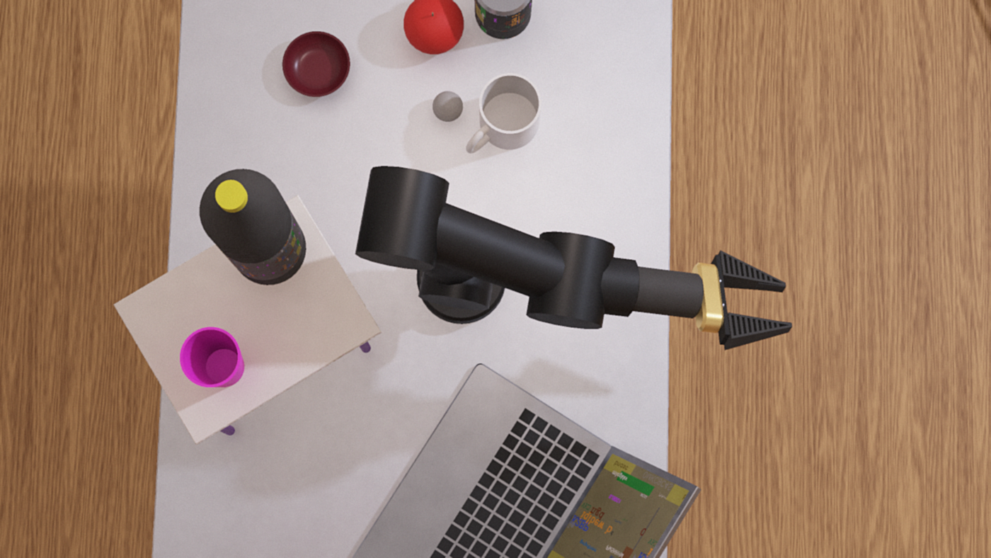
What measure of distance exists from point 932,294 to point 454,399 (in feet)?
4.224

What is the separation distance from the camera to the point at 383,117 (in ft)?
7.506

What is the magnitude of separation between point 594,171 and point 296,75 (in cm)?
40.6

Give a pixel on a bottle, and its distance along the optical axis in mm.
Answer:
(253, 226), 1805 mm

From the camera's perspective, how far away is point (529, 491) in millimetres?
2201

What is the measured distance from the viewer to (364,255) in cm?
188.5

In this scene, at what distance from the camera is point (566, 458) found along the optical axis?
2208 mm

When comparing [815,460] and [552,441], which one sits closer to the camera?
[552,441]

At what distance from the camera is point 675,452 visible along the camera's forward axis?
3141 millimetres

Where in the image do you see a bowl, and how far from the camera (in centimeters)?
(316,64), 229.4 centimeters

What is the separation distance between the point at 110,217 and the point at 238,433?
109.3 cm

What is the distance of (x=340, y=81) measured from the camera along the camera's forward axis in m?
2.279

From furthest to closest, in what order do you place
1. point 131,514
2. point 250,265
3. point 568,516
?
point 131,514
point 568,516
point 250,265

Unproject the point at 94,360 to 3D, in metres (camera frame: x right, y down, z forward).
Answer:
(-0.720, 0.146, 3.163)

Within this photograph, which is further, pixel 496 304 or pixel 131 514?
pixel 131 514

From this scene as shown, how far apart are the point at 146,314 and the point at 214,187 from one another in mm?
299

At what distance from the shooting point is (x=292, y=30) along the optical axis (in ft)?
7.564

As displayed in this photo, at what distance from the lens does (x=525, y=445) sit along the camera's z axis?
2.210 m

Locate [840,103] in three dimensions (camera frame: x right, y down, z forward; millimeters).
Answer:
(635, -322, 3241)
